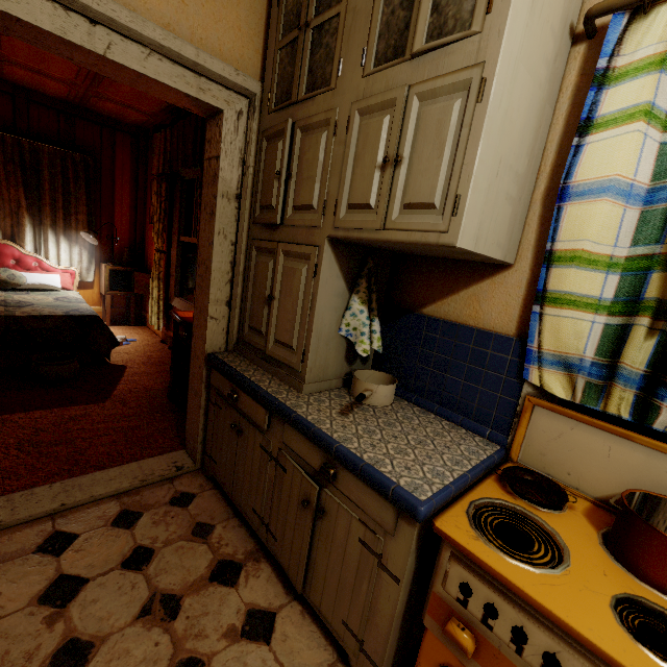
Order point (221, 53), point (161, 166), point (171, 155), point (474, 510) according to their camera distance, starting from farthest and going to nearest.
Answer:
point (161, 166), point (171, 155), point (221, 53), point (474, 510)

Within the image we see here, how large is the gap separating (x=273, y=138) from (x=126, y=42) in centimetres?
68

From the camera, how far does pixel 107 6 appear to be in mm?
1318

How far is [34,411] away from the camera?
100.0 inches

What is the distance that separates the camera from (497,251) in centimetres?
122

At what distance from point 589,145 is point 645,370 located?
76 cm

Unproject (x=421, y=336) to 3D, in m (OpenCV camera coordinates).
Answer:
(0.44, 0.01, 1.66)

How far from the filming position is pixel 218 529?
1.74m

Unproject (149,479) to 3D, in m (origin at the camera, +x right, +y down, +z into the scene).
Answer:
(-1.09, 0.87, 1.98)

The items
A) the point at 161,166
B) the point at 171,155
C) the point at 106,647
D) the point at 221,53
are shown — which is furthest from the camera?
the point at 161,166

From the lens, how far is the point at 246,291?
6.42 ft

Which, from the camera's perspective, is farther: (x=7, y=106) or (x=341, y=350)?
(x=7, y=106)

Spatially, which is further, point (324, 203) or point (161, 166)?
point (161, 166)

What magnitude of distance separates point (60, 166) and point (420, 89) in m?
5.26

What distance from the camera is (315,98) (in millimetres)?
1479

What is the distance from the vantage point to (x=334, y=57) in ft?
4.53

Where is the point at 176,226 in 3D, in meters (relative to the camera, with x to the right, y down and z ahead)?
(-1.95, -1.33, 4.14)

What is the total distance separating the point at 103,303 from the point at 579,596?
6056 mm

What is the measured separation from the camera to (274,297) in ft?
5.65

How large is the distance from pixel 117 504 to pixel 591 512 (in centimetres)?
216

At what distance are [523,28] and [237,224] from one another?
149 cm

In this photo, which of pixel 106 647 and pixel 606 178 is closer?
pixel 606 178

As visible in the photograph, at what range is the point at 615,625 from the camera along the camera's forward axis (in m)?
0.72
